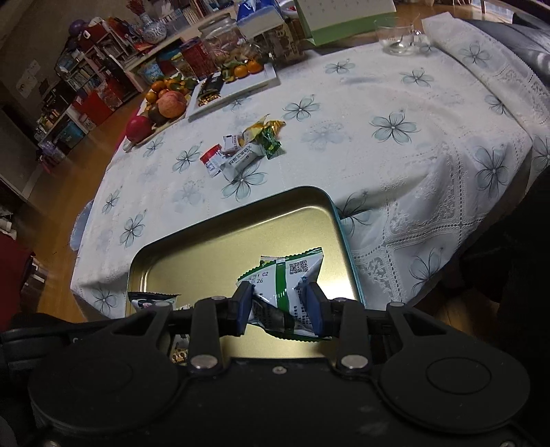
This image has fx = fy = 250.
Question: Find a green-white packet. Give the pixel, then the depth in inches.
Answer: (287, 285), 5.3 in

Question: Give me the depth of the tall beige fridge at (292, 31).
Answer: This photo doesn't show any tall beige fridge.

